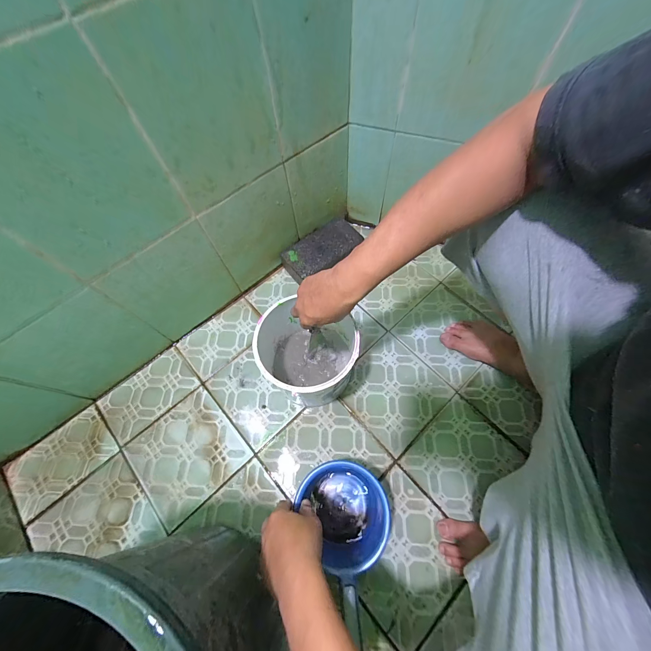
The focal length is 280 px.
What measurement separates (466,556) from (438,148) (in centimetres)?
76.6

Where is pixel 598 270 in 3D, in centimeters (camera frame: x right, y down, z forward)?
(30.5, -6.1, 31.1)

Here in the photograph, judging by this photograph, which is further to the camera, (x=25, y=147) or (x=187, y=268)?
(x=187, y=268)

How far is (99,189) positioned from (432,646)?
0.844 metres

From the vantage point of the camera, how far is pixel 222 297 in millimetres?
694

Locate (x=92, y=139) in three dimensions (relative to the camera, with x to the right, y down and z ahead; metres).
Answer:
(-0.287, -0.229, 0.342)

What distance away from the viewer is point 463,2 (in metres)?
0.386

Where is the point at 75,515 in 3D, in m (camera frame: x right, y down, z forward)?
(-0.489, 0.370, 0.543)

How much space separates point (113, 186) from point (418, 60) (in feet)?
1.708

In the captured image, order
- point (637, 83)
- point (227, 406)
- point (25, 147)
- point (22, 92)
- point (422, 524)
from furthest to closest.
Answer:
point (227, 406) > point (422, 524) > point (25, 147) > point (22, 92) > point (637, 83)

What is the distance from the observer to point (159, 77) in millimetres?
343

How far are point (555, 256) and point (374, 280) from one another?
0.671 ft

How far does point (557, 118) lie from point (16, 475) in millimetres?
1017

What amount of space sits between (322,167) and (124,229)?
412 millimetres

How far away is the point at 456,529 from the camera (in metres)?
0.499

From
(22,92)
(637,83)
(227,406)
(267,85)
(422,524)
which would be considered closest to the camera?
(637,83)

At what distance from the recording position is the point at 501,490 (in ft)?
1.286

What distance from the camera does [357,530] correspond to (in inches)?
18.50

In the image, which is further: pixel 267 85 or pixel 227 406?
pixel 227 406

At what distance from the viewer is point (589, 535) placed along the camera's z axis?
238 millimetres

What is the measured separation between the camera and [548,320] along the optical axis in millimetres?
332

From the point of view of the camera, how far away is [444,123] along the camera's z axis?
535 mm

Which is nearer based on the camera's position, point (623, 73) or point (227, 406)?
point (623, 73)
